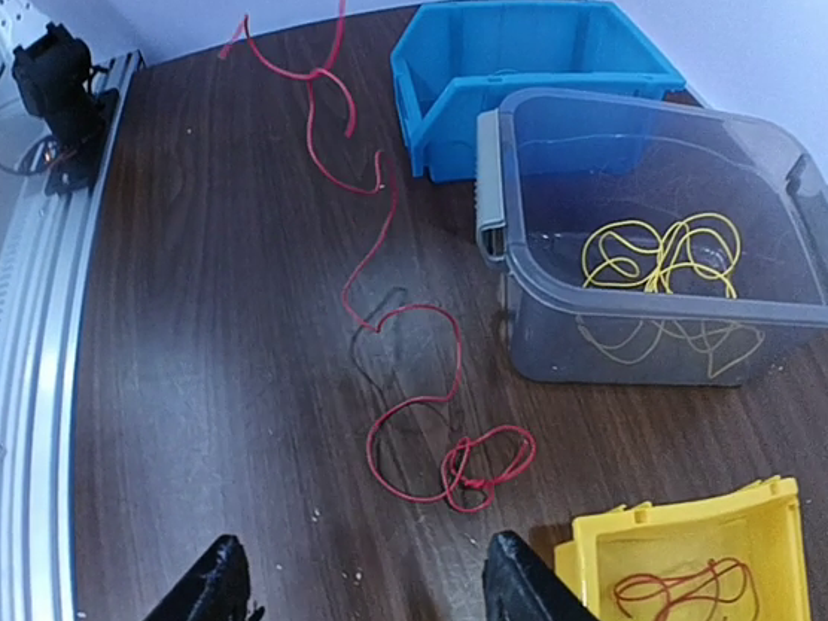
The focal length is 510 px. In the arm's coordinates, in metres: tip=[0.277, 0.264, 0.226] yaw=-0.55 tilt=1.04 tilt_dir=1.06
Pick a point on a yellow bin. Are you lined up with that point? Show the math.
Yellow bin: at (749, 524)
Spot straight below the gripper: (394, 591)
Error right in the picture: about 0.244 m
Error up in the picture: about 0.002 m
Picture right, in the arm's axes = (cos(yaw), sin(yaw)) = (cos(-0.55), sin(-0.55)) = (0.853, -0.523)
Picture up, in the arm's axes = (-sin(yaw), cos(yaw)) = (0.523, 0.853)
Move = error right * picture right + error up * picture up = 0.244 * (0.853, -0.523) + 0.002 * (0.523, 0.853) = (0.209, -0.126) m
Goal = tip + move = (0.277, 0.264) + (0.209, -0.126) = (0.486, 0.138) m
Length of the move = sqrt(0.209^2 + (-0.126)^2) = 0.244 m
Lined up (within 0.02 m)? 0.244 >= 0.02, so no
